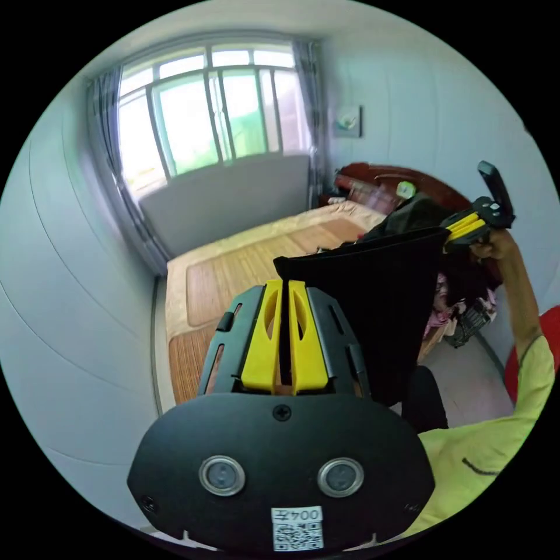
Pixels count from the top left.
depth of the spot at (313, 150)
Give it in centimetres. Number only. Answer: 203.9
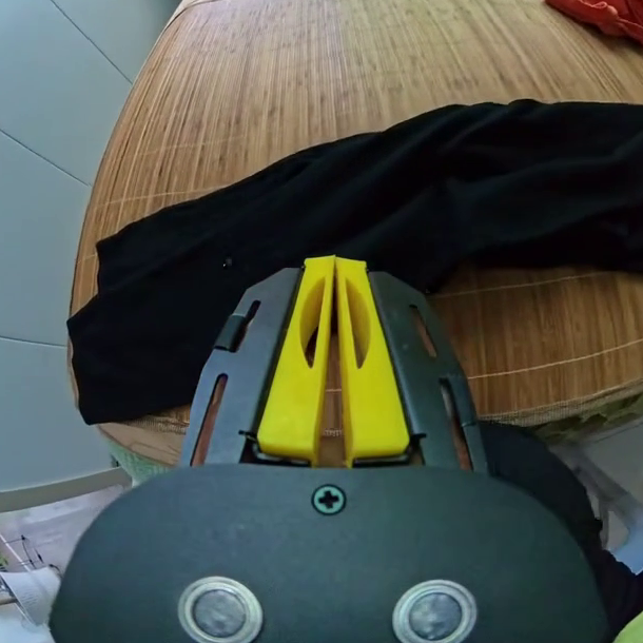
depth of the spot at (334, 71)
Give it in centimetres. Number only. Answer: 29.1
